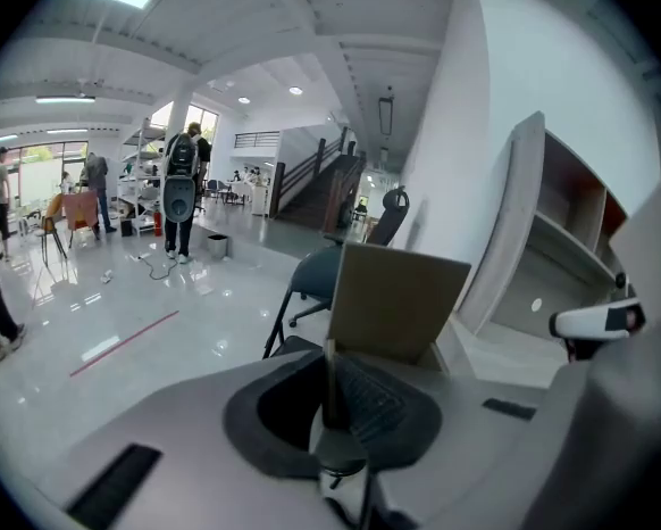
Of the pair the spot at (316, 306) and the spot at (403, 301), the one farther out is the spot at (316, 306).
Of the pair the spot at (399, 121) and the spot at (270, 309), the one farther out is the spot at (399, 121).
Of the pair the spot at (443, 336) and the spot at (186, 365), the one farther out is the spot at (186, 365).
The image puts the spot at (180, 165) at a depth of forty-seven inches.
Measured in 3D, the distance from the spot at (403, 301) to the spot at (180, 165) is eighty-three inches.
